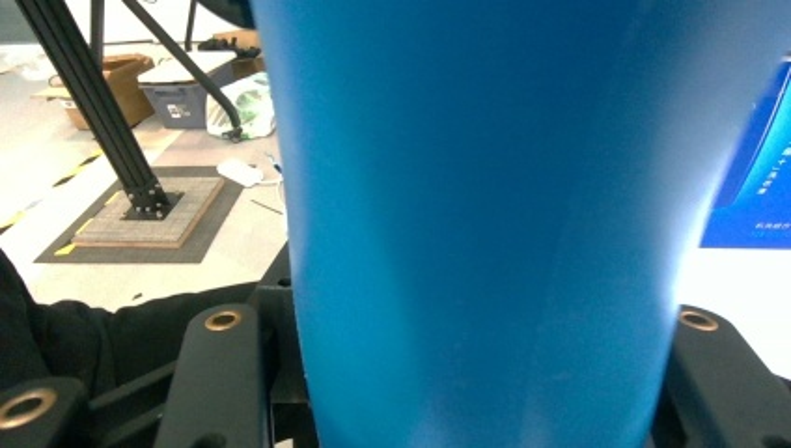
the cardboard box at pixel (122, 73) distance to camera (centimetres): 241.1
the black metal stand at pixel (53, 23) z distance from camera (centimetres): 123.3
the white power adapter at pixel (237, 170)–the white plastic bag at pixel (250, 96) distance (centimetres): 64.3
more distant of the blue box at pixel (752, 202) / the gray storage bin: gray storage bin
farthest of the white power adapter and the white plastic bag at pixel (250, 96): white plastic bag
